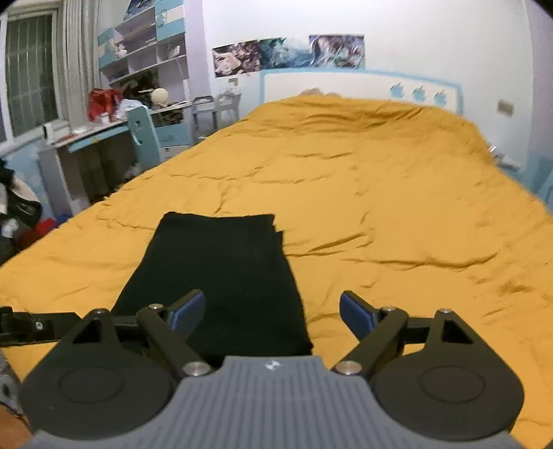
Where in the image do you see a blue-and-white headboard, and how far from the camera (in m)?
(363, 86), 1.61 meters
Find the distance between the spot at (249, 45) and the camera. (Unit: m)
1.72 meters
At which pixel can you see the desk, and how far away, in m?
(100, 138), 1.70 meters
